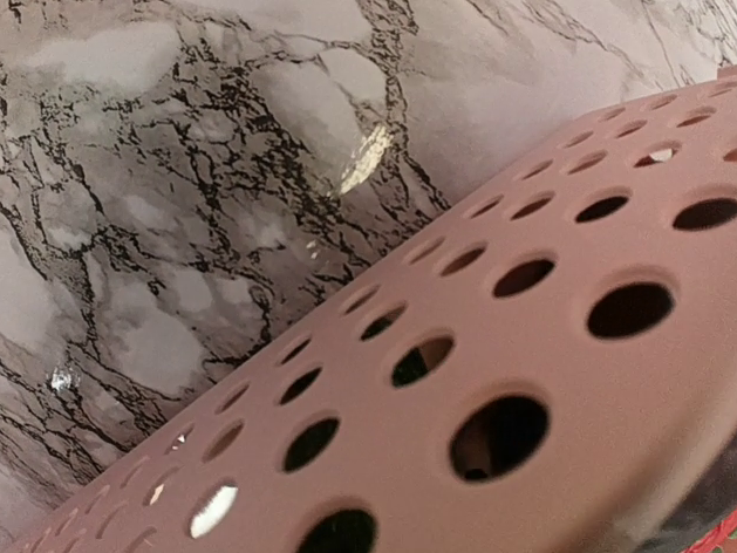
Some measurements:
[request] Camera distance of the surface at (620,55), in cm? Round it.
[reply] It's about 10 centimeters away.
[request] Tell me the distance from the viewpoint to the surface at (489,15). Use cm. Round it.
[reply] The depth is 9 centimeters.
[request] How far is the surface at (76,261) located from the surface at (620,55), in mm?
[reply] ~174 millimeters
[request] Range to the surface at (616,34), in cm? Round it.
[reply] Roughly 10 centimeters.
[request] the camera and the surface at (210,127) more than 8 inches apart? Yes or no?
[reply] no
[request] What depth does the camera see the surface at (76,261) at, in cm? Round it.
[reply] Roughly 8 centimeters.
